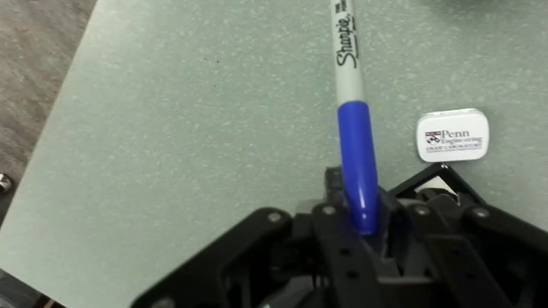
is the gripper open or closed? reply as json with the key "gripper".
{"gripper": "closed"}
please estimate depth for the blue cap at (357, 150)
5.8in
Depth to the Sharpie marker at (348, 53), please.
6.2in
Please compare the small white tin at (453, 136) and pixel (150, 106) and say which is nearer to the camera.
the small white tin at (453, 136)
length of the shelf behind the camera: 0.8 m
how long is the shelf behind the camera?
0.8 m
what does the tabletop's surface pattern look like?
fine pale speckles
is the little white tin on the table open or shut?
the little white tin is shut.
